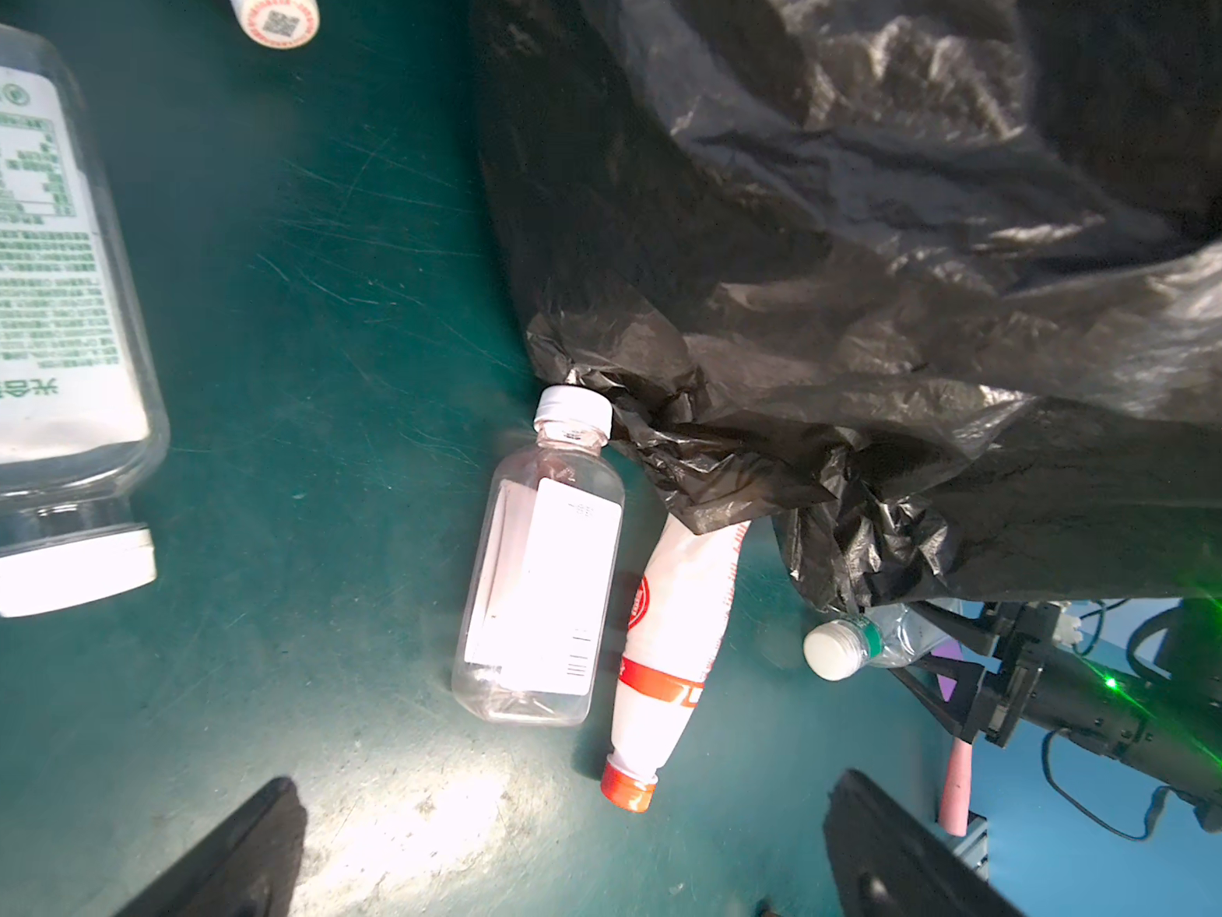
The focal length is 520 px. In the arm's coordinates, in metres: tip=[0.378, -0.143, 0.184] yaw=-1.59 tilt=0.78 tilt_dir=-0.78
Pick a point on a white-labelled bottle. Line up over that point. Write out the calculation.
White-labelled bottle: at (550, 532)
Where the gripper would land: (340, 634)
Offset right in the image ≈ 0.084 m
Offset up in the image ≈ 0.042 m
Image right, in the arm's axes = (cos(yaw), sin(yaw)) = (cos(-1.59), sin(-1.59)) = (-0.019, -1.000)
Image up, in the arm's axes = (-sin(yaw), cos(yaw)) = (1.000, -0.019)
Move = offset right × image right + offset up × image up = 0.084 × (-0.019, -1.000) + 0.042 × (1.000, -0.019) = (0.040, -0.085) m
Goal = tip + move = (0.378, -0.143) + (0.040, -0.085) = (0.418, -0.228) m
Distance to move = √(0.040² + (-0.085)²) = 0.094 m
Lined up before moving (within 0.02 m)? 0.094 ≥ 0.02, so no
